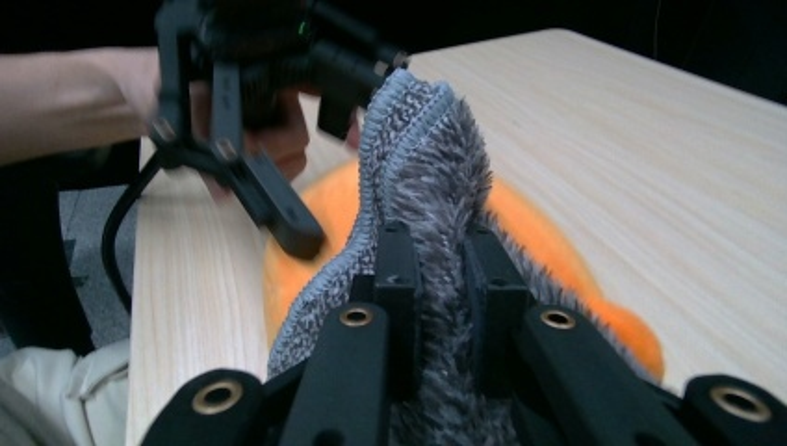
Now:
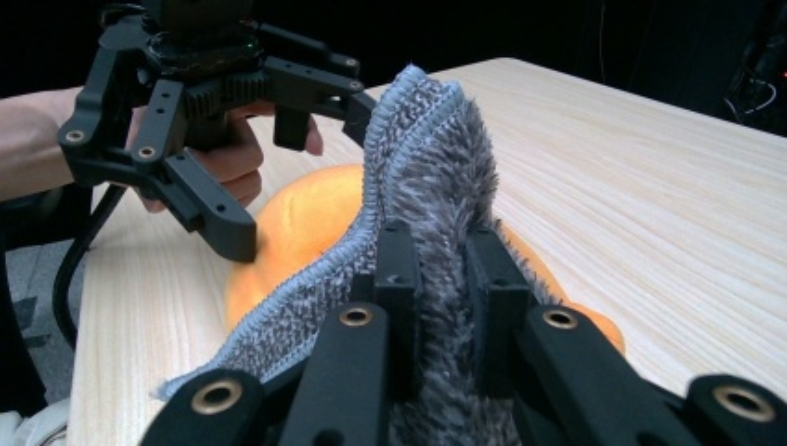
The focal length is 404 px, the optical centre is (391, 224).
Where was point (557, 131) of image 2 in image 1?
[616, 112]
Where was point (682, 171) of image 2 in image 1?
[753, 165]
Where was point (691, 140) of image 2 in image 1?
[765, 131]
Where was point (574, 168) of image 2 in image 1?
[633, 153]
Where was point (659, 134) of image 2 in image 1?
[729, 123]
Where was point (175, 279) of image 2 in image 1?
[223, 239]
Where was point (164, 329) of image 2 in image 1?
[214, 289]
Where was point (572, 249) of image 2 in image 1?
[629, 241]
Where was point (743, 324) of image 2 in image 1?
out of view
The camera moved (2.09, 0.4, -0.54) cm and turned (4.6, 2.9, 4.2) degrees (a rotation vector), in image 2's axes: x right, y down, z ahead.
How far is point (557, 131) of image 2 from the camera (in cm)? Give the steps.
In image 1: (616, 112)
Lens distortion: small
With the camera's turn undone = (616, 112) rotated by (-4.6, -2.9, -4.2) degrees = (579, 134)
Parallax in x = 579 - 557 = 22 px
Pixels from centre = 579 - 391 = 188 px
Depth = (focal length * move right - pixels from centre * move ahead) / parallax = (404 * 2.09 - 188 * (-0.54)) / 22 = (844.36 - (-101.52)) / 22 = 945.88 / 22 = 43.0 cm
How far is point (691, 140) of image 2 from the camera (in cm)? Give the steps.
In image 1: (765, 131)
Lens distortion: small
With the camera's turn undone = (765, 131) rotated by (-4.6, -2.9, -4.2) degrees = (717, 143)
Parallax in x = 717 - 691 = 26 px
Pixels from centre = 717 - 391 = 326 px
Depth = (focal length * move right - pixels from centre * move ahead) / parallax = (404 * 2.09 - 326 * (-0.54)) / 26 = (844.36 - (-176.04)) / 26 = 1020.4 / 26 = 39.2 cm
